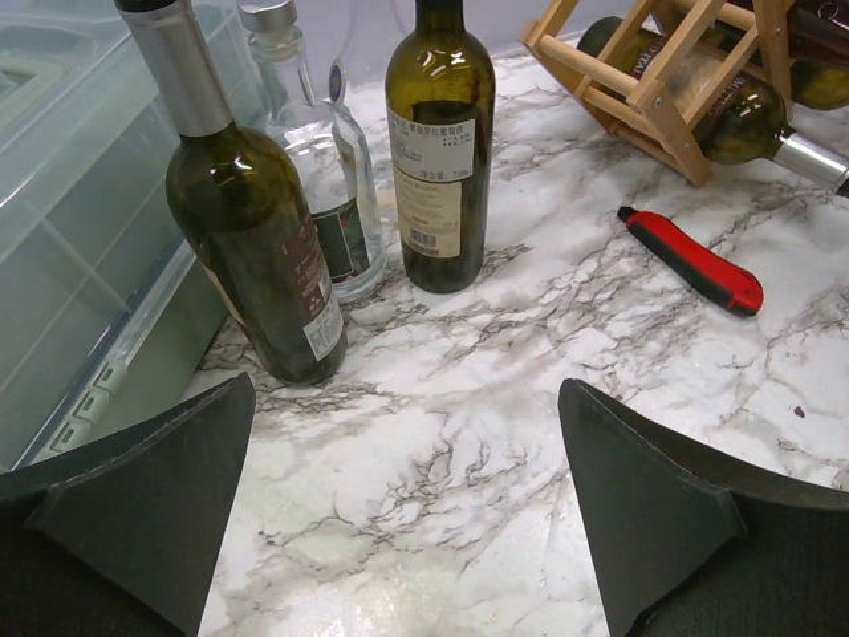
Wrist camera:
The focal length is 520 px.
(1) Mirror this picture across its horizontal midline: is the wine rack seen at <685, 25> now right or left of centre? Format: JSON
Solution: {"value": "right"}
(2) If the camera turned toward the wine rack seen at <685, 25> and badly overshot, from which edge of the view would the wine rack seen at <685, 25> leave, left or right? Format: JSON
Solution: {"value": "left"}
